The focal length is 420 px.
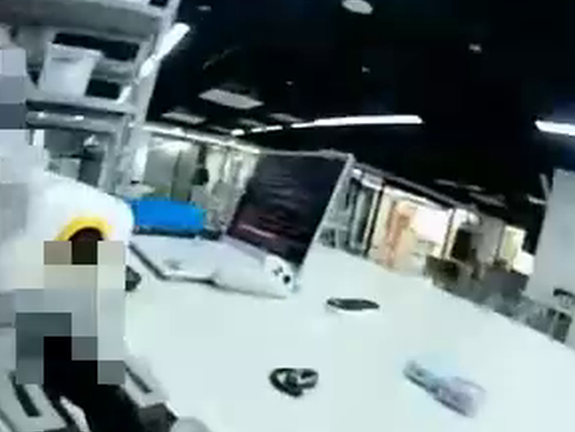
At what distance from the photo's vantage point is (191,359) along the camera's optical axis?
344 millimetres

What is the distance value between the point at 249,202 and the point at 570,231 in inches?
179.42

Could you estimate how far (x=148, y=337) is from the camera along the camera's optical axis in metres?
0.370

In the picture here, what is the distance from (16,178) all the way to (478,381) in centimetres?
51.5

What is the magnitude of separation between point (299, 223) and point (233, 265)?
0.612ft

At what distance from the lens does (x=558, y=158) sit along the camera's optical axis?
4.339 m

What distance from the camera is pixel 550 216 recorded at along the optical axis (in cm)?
437.3

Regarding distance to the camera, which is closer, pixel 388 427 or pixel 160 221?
pixel 388 427

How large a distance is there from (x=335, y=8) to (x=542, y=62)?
170.6cm

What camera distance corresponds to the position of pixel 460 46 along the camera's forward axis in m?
3.177

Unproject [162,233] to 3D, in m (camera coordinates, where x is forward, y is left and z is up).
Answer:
(1.065, 0.324, -0.040)

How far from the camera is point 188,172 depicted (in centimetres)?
568.5

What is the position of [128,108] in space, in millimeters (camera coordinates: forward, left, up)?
(1984, 773, 580)

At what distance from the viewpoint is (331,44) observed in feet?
12.715

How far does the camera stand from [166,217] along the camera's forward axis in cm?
114.7

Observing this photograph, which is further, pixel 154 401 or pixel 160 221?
pixel 160 221

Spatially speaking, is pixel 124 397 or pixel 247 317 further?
pixel 247 317

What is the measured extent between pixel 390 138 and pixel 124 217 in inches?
219.67

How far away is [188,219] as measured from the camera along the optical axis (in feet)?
3.846

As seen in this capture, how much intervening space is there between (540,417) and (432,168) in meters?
5.381

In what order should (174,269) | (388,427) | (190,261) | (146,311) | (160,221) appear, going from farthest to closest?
(160,221) → (190,261) → (174,269) → (146,311) → (388,427)

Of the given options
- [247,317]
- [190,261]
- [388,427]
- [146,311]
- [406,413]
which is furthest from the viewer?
[190,261]

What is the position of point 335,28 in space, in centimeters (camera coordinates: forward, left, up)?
(353.6, -44.6, 172.2)
